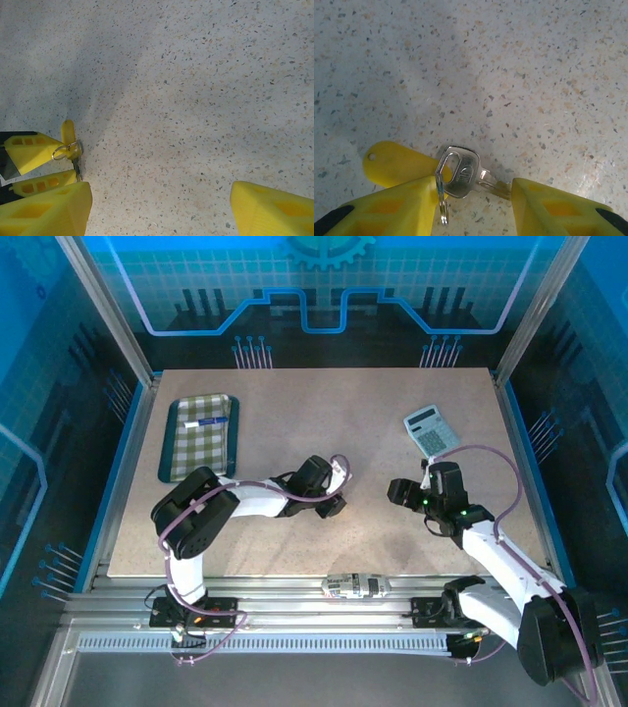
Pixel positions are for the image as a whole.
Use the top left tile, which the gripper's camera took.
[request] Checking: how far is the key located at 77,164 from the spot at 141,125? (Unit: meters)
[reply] Approximately 0.100 meters.
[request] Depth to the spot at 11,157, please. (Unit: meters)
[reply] Close to 0.208 meters.
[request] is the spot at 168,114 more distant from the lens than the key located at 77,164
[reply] No
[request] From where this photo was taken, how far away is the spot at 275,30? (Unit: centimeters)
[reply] That's 16.6 centimeters.
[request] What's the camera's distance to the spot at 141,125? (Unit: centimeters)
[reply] Roughly 20.9 centimeters.
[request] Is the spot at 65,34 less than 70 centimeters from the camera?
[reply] Yes
